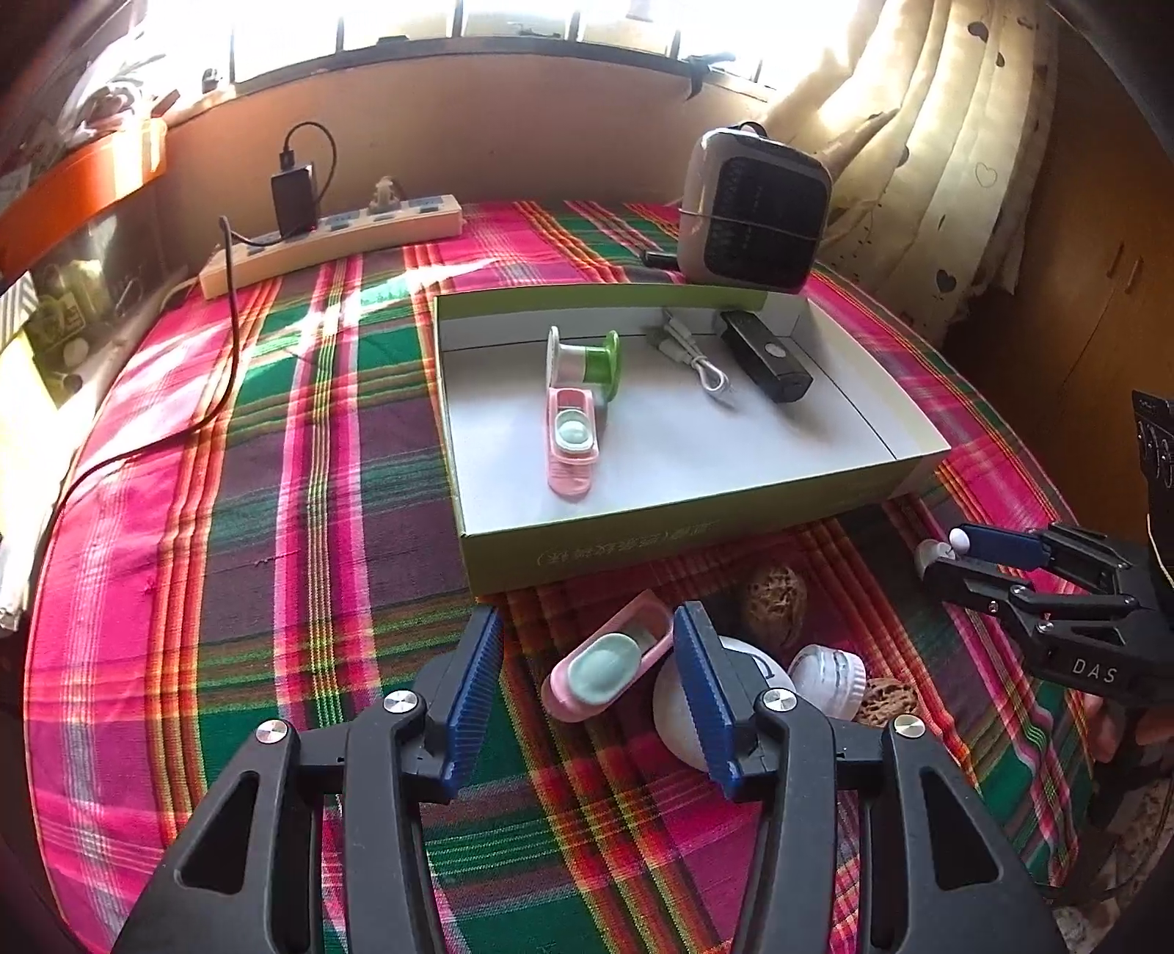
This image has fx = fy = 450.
width of the pink clip at column 572, row 439: 1.8 cm
depth reading for the pink clip at column 572, row 439: 16.1 cm
